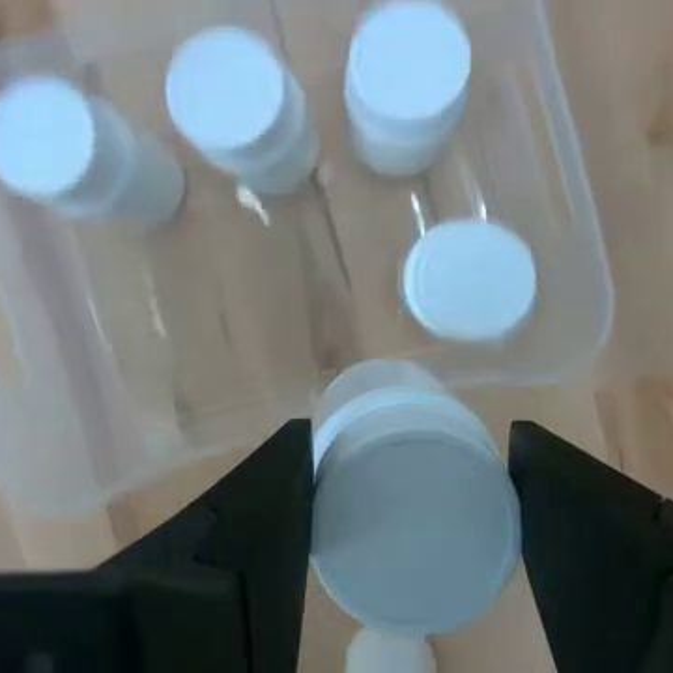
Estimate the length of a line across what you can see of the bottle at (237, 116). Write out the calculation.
Actual size: about 3.6 cm
Opposite edges: (197, 148), (292, 75)
Apparent size = sqrt((292 - 197)^2 + (148 - 75)^2) = 120 px
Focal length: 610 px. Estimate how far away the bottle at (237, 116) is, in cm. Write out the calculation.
Distance = focal length * actual size / apparent size = 610 * 3.6 / 120 = 18.3 cm
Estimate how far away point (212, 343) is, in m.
0.261
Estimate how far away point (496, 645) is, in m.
0.270
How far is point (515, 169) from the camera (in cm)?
24.8
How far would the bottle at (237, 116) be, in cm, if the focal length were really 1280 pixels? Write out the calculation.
Distance = focal length * actual size / apparent size = 1280 * 3.6 / 120 = 38.4 cm
